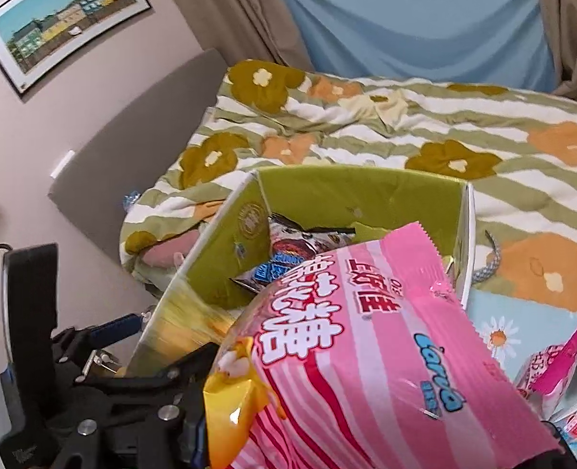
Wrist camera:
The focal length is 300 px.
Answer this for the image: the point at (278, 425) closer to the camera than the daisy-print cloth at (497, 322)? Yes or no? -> yes
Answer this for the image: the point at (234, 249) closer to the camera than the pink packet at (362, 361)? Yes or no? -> no
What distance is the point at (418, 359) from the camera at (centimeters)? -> 5.6cm
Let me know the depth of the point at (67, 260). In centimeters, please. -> 96.3cm
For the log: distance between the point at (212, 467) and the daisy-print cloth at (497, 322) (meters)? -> 0.312m
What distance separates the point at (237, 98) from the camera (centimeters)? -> 111.3cm
